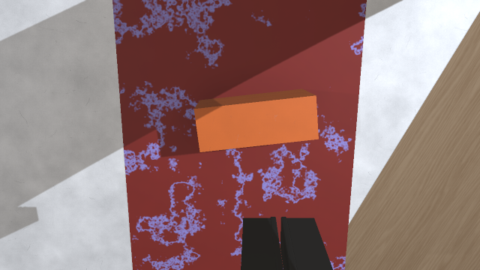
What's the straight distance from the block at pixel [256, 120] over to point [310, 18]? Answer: 0.142 m.
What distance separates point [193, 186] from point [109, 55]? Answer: 0.186 m.
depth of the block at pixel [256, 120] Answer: 0.349 m.
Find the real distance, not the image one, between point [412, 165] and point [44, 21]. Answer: 1.316 m.
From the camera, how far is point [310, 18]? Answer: 0.394 m.
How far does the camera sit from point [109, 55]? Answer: 0.399 m.
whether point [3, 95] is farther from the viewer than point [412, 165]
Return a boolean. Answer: False
